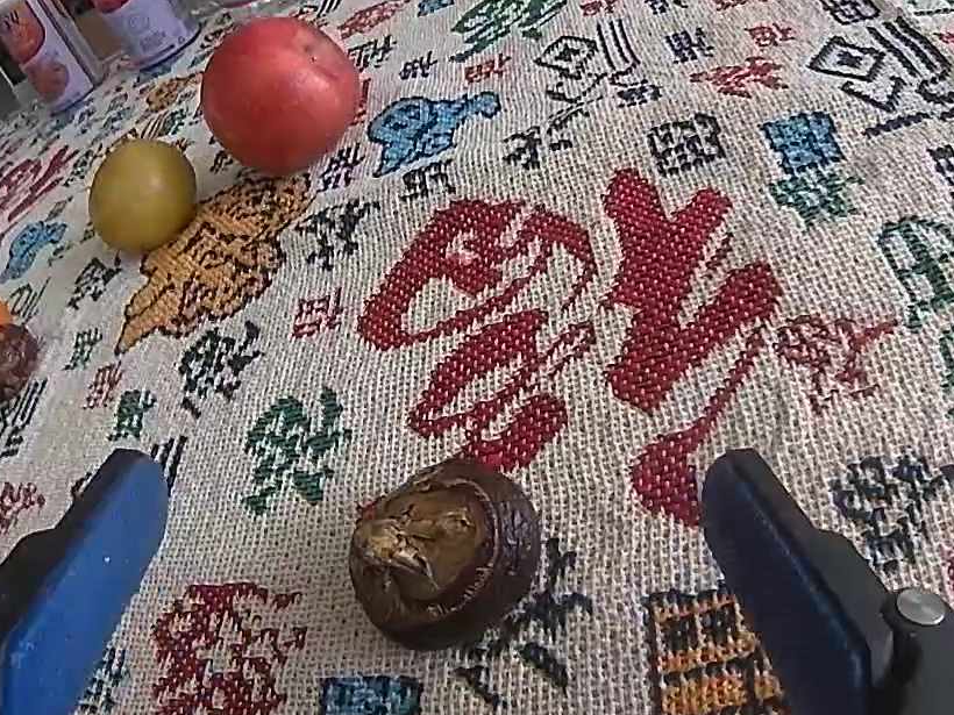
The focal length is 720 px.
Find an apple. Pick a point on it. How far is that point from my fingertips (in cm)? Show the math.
Where the fingertips would meet: pixel (435, 457), depth ≈ 12.9 cm
Apple: pixel (279, 91), depth ≈ 27.2 cm
Ahead = object depth - fingertip depth = 27.2 - 12.9 = 14.3 cm
Right of the fingertips ≈ -6.0 cm
Down from the fingertips ≈ -10.3 cm
Distance = sqrt(ahead^2 + right^2 + down^2) = sqrt(14.3^2 + (-6.0)^2 + (-10.3)^2) = 18.6 cm
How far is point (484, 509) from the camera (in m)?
0.133
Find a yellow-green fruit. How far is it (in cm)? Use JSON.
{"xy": [143, 197], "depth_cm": 29.2}
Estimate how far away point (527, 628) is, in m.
0.134
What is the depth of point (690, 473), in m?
0.145
